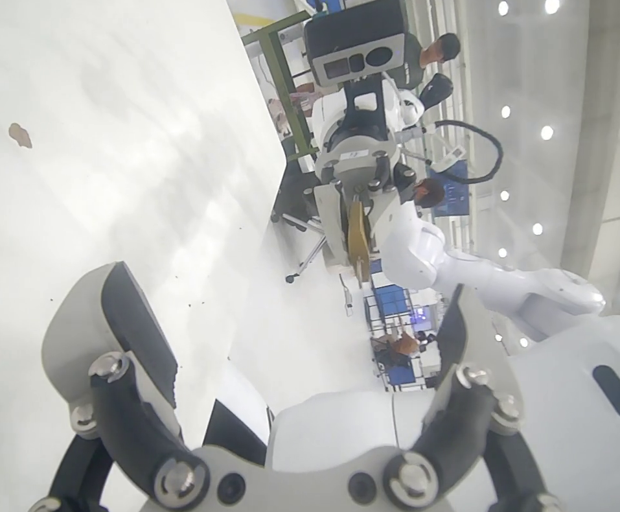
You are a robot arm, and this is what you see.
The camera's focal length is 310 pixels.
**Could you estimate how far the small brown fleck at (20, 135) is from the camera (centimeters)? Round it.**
That's 17 centimeters.

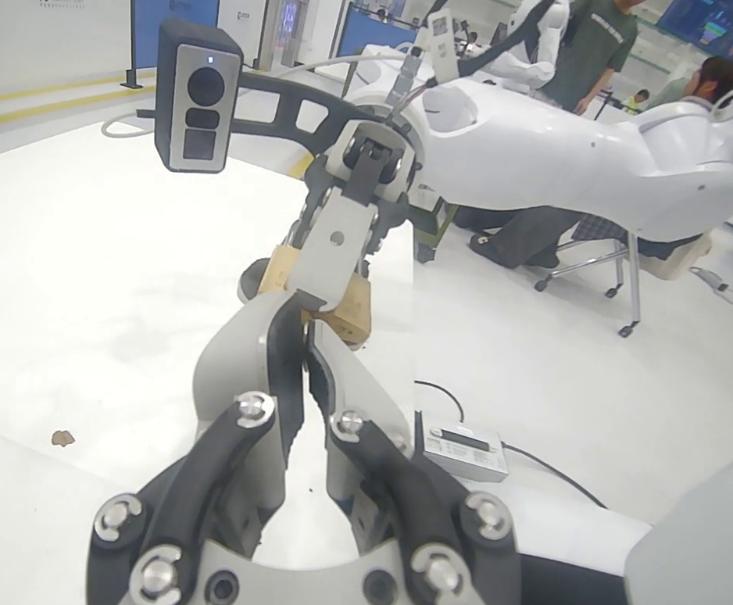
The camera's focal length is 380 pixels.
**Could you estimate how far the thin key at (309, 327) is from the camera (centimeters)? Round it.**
That's 13 centimeters.

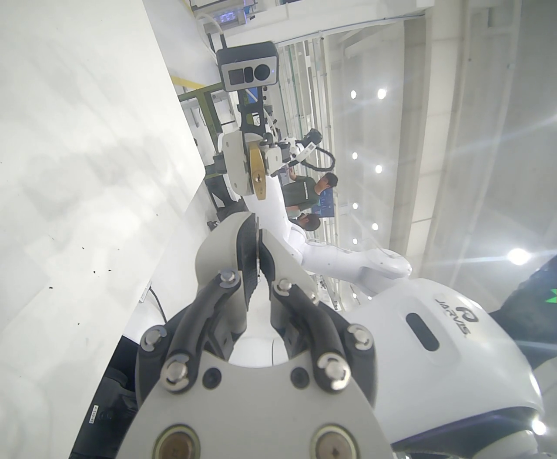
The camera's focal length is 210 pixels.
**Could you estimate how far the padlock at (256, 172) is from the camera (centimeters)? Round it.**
That's 18 centimeters.

